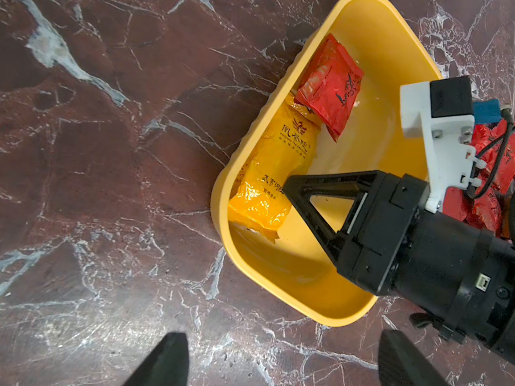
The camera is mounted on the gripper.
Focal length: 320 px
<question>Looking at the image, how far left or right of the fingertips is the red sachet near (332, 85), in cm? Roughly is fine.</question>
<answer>Around 4 cm right.</answer>
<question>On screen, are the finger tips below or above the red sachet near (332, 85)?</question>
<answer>In the image, the finger tips are below the red sachet near (332, 85).</answer>
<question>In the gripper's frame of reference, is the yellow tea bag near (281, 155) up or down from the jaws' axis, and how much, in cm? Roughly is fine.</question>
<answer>It's 2 cm down.</answer>
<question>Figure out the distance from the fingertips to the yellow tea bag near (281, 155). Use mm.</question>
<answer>My estimate: 172 mm.</answer>
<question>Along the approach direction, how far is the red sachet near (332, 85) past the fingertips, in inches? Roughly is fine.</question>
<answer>9 in from the fingertips.</answer>
